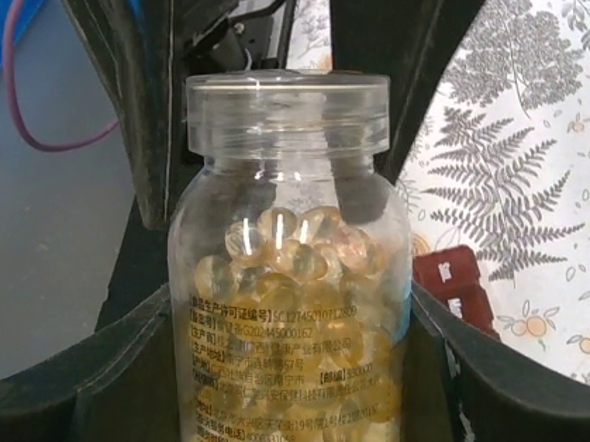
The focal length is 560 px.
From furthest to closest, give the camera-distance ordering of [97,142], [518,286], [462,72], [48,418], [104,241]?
[97,142] > [104,241] > [462,72] > [518,286] > [48,418]

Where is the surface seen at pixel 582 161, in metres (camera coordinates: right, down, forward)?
(0.198, -0.041, 0.378)

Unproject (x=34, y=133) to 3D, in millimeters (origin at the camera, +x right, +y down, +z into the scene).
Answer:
(-297, -101, 630)

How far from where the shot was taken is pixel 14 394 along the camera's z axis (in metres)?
0.072

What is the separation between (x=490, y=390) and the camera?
7.4cm

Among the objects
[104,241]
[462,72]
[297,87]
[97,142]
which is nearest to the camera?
[297,87]

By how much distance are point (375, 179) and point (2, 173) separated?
1.991 ft

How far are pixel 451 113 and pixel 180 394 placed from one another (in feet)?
1.240

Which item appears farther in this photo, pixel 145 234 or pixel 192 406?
pixel 145 234

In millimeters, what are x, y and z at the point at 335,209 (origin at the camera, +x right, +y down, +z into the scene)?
(7, -2, 99)

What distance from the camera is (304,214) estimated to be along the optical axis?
9.7cm

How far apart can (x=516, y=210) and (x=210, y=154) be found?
322 millimetres

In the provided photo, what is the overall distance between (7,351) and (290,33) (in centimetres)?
39.7

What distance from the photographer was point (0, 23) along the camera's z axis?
2.403 feet

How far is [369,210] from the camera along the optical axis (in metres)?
0.103

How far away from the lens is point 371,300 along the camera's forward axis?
102 millimetres

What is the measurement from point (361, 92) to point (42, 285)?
1.549 ft

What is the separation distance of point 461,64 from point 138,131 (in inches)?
16.13

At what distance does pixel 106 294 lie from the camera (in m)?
0.463

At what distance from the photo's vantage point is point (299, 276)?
9.6cm

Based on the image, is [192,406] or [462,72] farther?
[462,72]

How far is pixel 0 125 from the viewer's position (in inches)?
26.08
